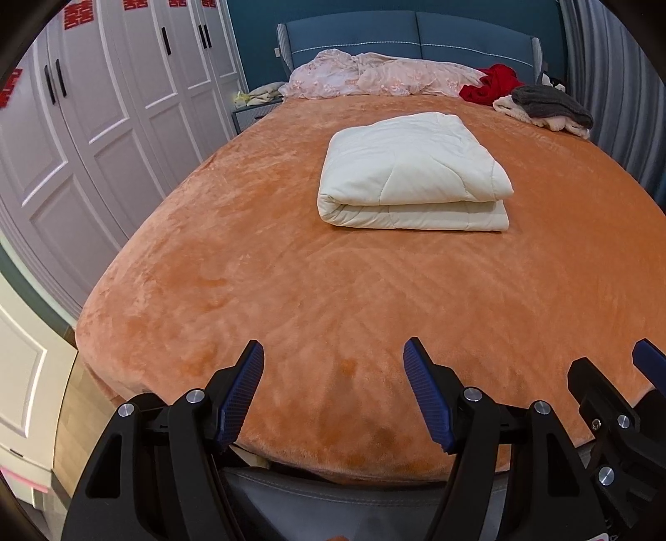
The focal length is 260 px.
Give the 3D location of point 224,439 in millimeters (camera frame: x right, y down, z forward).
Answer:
(-33, 48, 61)

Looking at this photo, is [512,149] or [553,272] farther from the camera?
[512,149]

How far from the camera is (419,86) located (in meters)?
1.009

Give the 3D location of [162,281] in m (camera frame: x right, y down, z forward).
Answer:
(-0.254, 0.003, 0.320)

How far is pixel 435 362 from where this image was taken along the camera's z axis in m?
0.204

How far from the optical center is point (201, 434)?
0.058m

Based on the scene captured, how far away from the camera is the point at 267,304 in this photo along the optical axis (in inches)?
10.68

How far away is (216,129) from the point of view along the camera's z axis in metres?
1.442

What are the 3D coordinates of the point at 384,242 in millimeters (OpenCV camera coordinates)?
(62, -45, 314)

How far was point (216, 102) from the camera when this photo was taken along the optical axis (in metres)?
1.364

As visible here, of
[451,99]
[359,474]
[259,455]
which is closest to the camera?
[359,474]

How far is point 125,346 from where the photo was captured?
0.249 meters

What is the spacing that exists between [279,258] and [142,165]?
1.184 metres

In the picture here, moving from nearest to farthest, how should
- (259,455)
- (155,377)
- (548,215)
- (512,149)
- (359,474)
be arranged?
(359,474) → (259,455) → (155,377) → (548,215) → (512,149)

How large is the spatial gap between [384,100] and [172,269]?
1.137 metres

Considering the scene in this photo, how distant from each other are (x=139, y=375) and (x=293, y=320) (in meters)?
0.202

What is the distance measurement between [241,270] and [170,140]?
1.326 metres

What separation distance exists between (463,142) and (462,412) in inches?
13.82

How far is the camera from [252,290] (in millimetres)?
287

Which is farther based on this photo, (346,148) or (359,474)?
(346,148)

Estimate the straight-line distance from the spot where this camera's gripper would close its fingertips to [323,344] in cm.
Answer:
10.6

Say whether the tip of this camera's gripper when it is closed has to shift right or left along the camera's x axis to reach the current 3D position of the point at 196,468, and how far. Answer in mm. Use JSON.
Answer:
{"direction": "left", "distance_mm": 34}

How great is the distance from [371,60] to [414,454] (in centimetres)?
166.3

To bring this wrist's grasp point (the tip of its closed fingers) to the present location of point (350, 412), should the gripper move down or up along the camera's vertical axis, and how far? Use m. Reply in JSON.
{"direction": "down", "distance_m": 0.074}

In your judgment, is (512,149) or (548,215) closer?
(548,215)

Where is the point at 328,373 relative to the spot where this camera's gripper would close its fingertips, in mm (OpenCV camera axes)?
(-5, 47, 82)

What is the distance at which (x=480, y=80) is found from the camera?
3.071 feet
